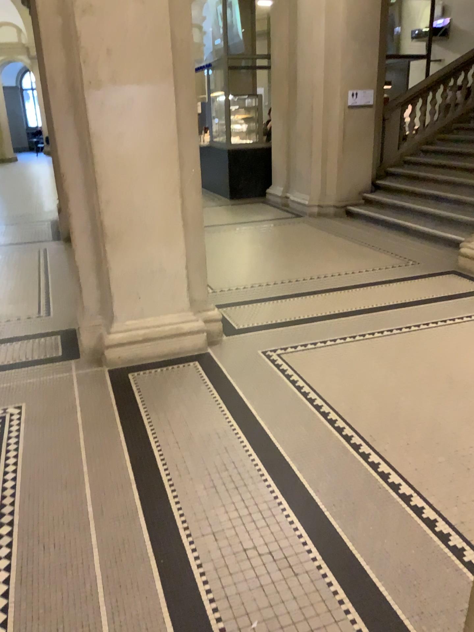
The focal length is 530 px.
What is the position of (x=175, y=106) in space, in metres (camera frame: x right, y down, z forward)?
(-0.37, -1.24, 3.22)

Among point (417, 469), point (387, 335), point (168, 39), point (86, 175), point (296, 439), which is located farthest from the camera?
point (387, 335)

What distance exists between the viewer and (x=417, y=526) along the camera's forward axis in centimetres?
208

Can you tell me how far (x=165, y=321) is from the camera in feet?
11.9

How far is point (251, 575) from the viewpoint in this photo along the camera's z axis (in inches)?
74.8

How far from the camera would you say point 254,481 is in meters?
2.37

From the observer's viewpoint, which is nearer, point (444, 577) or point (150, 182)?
point (444, 577)

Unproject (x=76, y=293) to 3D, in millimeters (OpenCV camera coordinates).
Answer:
(-1478, -142, 4895)

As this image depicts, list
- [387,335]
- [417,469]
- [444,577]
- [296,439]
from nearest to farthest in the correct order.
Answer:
[444,577], [417,469], [296,439], [387,335]

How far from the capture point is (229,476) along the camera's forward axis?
7.92 feet

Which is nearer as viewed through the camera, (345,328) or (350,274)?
(345,328)

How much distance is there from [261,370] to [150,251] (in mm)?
1060

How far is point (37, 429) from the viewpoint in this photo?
2826 mm

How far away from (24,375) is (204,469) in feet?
5.21

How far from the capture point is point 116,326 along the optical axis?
357cm

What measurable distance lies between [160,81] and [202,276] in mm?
1345

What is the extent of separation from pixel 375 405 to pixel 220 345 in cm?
126

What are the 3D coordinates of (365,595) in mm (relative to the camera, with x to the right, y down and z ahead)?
(441, 975, 1800)

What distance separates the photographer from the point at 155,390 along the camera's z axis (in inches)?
126

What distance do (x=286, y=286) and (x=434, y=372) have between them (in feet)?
5.81

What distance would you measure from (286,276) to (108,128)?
2292 mm

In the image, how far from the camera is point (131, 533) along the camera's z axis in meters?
2.10

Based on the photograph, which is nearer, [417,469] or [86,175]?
[417,469]
